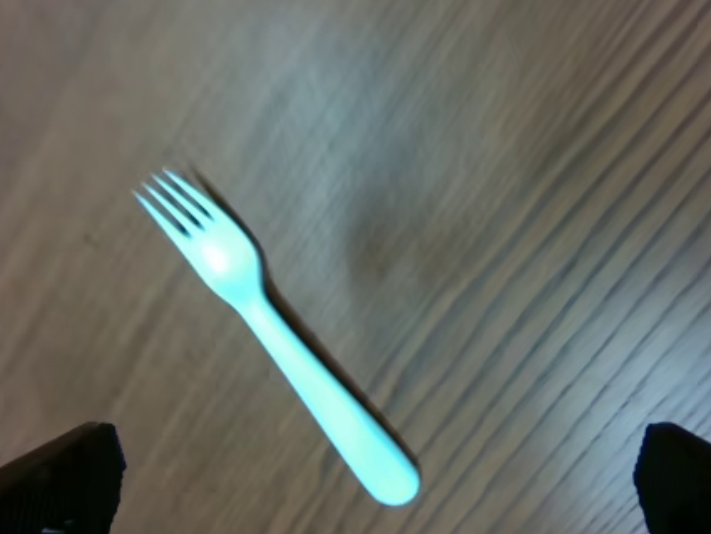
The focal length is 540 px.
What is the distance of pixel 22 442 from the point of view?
26.8 cm

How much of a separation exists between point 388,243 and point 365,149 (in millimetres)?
39

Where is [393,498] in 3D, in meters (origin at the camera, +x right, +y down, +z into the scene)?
(0.016, 0.098, 0.232)

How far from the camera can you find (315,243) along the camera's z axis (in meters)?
0.23

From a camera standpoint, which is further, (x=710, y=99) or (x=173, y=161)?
(x=173, y=161)

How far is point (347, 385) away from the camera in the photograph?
0.772 feet

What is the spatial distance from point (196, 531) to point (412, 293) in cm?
15.7

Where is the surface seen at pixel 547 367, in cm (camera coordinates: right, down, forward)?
(7.9, 4.1, 22.0)

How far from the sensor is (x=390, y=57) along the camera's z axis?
20.6cm

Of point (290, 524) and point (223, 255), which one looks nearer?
point (223, 255)

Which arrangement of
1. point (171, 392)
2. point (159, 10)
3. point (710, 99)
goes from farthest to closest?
point (171, 392), point (159, 10), point (710, 99)

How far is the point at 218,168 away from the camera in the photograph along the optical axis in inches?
8.89

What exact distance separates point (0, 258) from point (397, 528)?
0.22 meters

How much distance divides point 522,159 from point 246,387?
15.1 centimetres

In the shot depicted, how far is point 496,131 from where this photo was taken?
0.20 metres

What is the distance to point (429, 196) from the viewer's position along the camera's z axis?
21.4 centimetres

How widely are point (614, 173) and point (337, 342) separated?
12.9 cm

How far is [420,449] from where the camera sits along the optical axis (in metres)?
0.24

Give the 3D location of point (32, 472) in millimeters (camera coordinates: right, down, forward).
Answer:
(-44, 28, 75)

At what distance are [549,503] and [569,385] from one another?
0.177 ft

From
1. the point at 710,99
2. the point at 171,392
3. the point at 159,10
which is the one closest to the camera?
the point at 710,99

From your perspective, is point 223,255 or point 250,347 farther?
point 250,347

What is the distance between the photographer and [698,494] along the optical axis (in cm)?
7.7
